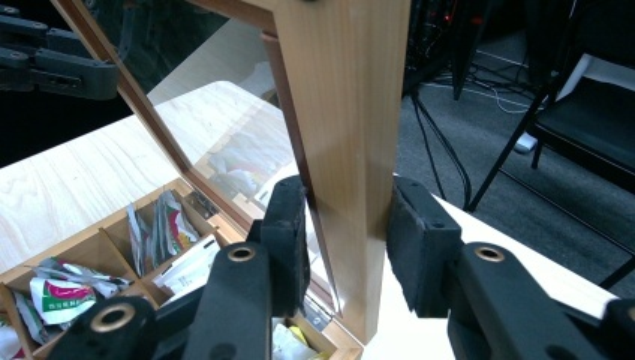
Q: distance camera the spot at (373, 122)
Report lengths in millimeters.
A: about 67 mm
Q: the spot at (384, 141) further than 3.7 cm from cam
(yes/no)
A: yes
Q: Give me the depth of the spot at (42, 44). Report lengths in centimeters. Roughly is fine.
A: about 22 cm
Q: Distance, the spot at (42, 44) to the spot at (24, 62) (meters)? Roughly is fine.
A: about 0.05 m
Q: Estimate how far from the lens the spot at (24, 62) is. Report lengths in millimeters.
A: about 180 mm
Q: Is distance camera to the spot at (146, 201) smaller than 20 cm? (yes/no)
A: no
